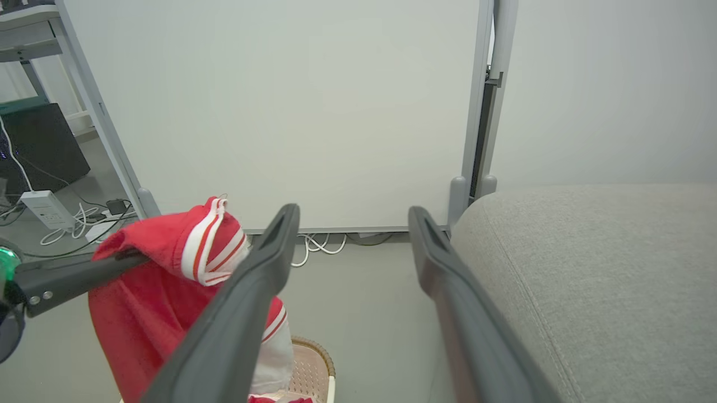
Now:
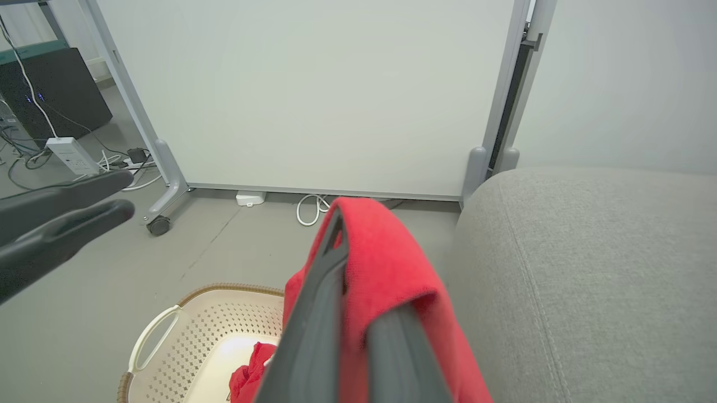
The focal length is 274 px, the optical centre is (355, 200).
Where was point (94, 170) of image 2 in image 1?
[70, 224]
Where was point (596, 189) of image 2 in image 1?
[573, 203]
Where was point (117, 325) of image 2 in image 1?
[93, 389]
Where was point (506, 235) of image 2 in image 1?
[497, 253]
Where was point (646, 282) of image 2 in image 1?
[634, 281]
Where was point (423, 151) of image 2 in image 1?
[407, 184]
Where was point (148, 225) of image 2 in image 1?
hidden
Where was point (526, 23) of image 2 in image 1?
[487, 66]
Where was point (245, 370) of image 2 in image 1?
out of view
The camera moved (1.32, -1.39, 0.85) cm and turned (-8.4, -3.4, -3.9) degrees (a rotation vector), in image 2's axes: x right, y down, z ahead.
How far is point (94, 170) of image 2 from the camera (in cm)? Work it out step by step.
Same point in image 1: (70, 224)
Lens distortion: too large to triangulate
Depth ≈ 112.1 cm
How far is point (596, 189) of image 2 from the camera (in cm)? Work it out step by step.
Same point in image 1: (573, 203)
Lens distortion: too large to triangulate
Depth ≈ 35.1 cm
